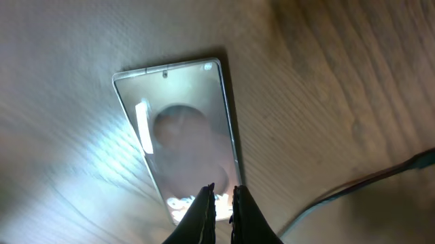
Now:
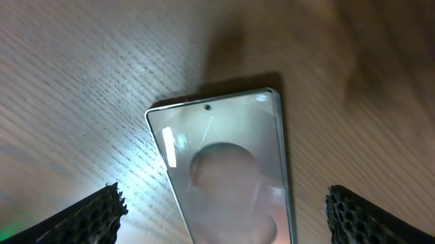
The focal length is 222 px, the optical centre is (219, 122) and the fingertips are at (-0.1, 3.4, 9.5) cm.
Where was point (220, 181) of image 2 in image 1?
[178, 138]
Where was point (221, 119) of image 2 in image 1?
[176, 85]
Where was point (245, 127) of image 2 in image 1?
[196, 91]
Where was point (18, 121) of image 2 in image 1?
out of view
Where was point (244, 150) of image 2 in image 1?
[196, 111]
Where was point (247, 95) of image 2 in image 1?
[197, 65]
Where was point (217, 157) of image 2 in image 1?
[175, 117]
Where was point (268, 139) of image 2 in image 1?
[216, 102]
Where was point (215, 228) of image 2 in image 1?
[178, 179]
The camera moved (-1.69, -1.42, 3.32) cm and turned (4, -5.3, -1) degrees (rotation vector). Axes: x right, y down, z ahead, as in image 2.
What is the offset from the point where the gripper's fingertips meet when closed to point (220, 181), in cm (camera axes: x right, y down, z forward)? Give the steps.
Match in image 1: (178, 138)
Lens distortion: small
Without the rotation = (178, 138) rotated by (-4, 5.3, 1) degrees = (198, 153)
Disparity in y = 153 - 181 = -28 px
Pixels from centre = 153 - 122 = 31 px
Depth = (focal length * move down - pixels from centre * move ahead) / disparity = (222 * (-1.42) - 31 * 3.32) / (-28) = (-315.24 - 102.92) / (-28) = -418.16 / (-28) = 14.9 cm
Right of the camera = (x - centre x) * depth / focal length = (220 - 219) * 14.9 / 222 = 0.1 cm
Down from the camera = (y - centre y) * depth / focal length = (181 - 122) * 14.9 / 222 = 4.0 cm
From the fingertips = (right, down, depth) - fingertips = (0.1, 4.0, 14.9) - (-0.1, 3.4, 9.5) = (0.2, 0.6, 5.4) cm
Would the fingertips close on that exact spot? no
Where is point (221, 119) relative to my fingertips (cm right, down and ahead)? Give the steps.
Match in image 1: (176, 85)
Lens distortion: small
Without the rotation = (176, 85) rotated by (-4, 5.3, 1) degrees = (198, 101)
Disparity in x = 198 - 221 = -23 px
Pixels from centre = 198 - 219 = -21 px
Depth = (focal length * move right - pixels from centre * move ahead) / disparity = (222 * (-1.69) - (-21) * 3.32) / (-23) = (-375.18 - (-69.72)) / (-23) = -305.46 / (-23) = 13.3 cm
Right of the camera = (x - centre x) * depth / focal length = (221 - 219) * 13.3 / 222 = 0.1 cm
Down from the camera = (y - centre y) * depth / focal length = (119 - 122) * 13.3 / 222 = -0.2 cm
From the fingertips = (right, down, depth) - fingertips = (0.1, -0.2, 13.3) - (-0.1, 3.4, 9.5) = (0.2, -3.6, 3.8) cm
Would the fingertips close on that exact spot? no
